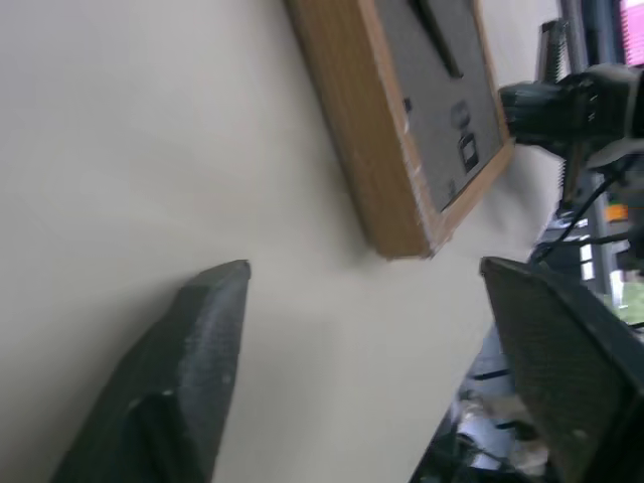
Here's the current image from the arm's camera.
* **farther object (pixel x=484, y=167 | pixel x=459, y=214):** Pixel x=484, y=167
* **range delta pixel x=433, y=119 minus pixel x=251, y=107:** 3.9 centimeters
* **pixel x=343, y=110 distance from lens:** 12.9 centimeters
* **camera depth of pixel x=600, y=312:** 6.7 centimeters
